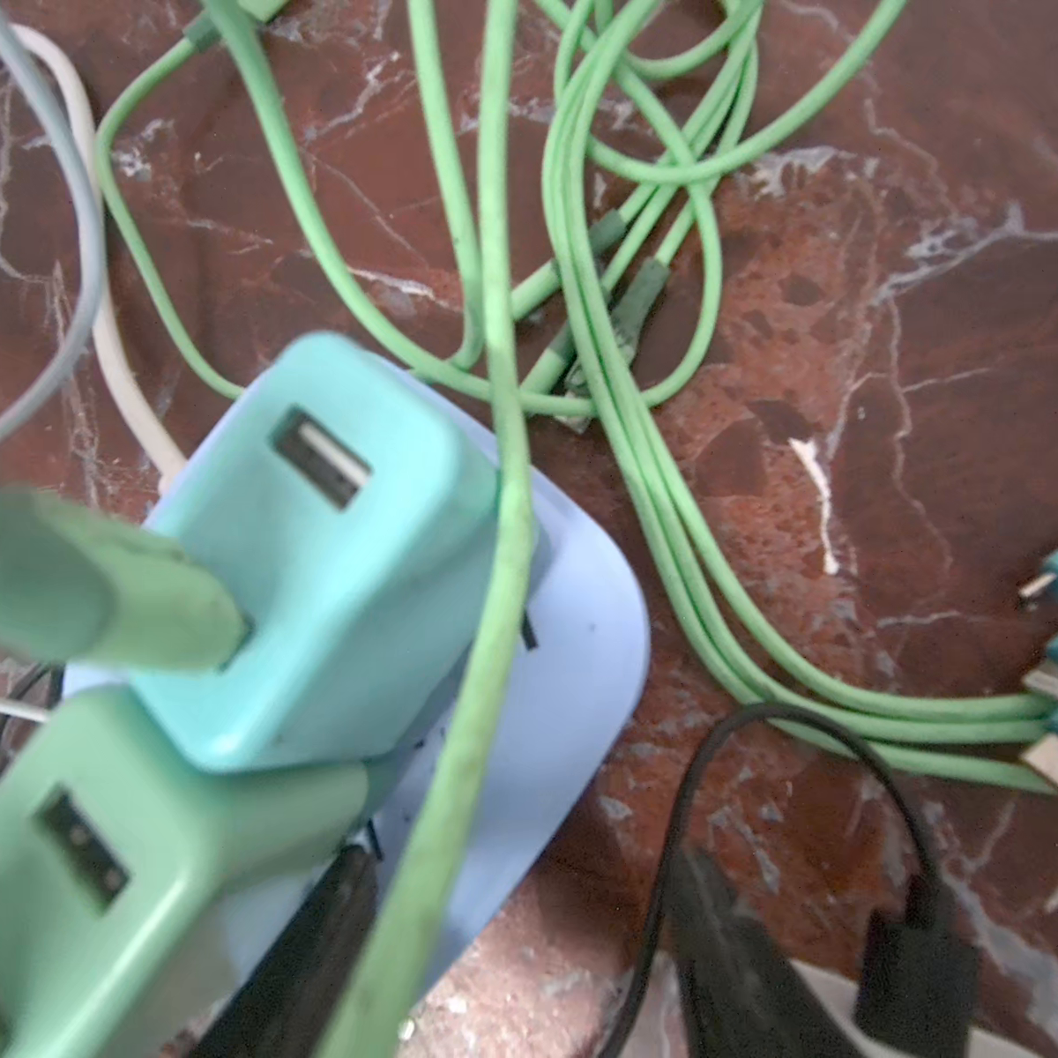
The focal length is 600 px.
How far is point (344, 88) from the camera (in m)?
0.169
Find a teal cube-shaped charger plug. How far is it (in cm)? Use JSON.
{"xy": [329, 501], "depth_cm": 5.9}
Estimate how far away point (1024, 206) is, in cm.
12.3
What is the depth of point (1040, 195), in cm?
12.3
